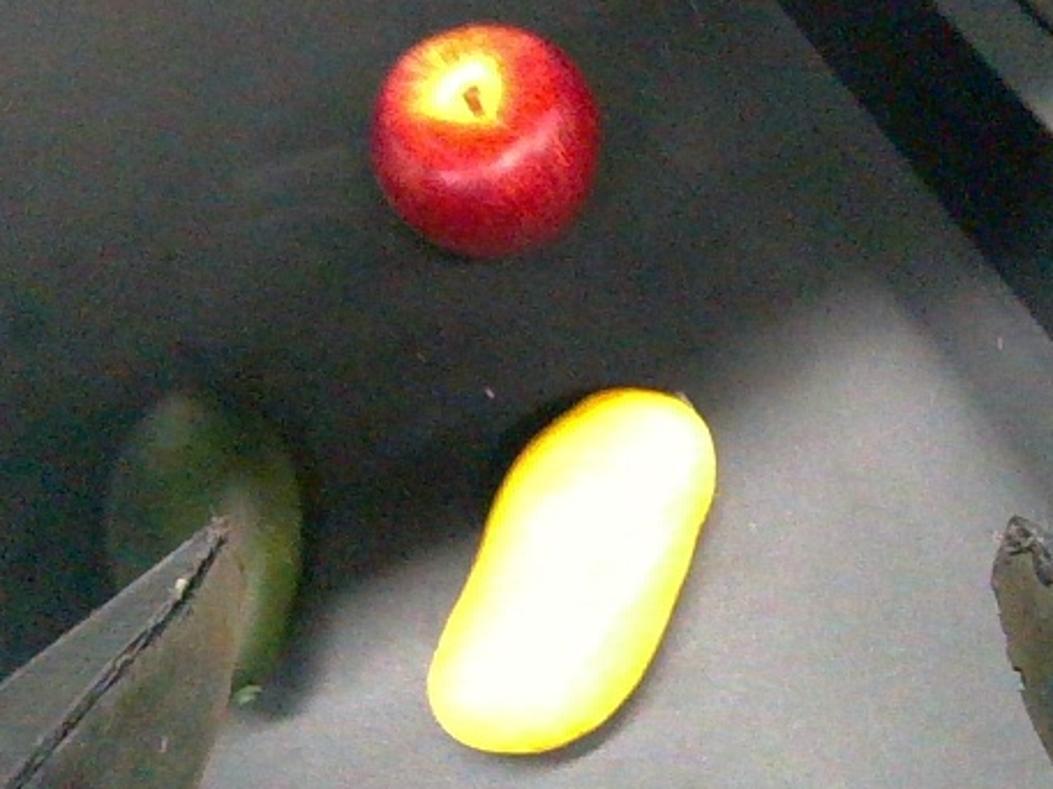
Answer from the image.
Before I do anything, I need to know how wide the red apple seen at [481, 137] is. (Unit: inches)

3.1

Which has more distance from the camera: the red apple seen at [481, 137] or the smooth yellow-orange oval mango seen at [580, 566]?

red apple

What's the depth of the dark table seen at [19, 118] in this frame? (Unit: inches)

15.5

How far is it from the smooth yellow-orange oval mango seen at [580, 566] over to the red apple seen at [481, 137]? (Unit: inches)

5.6

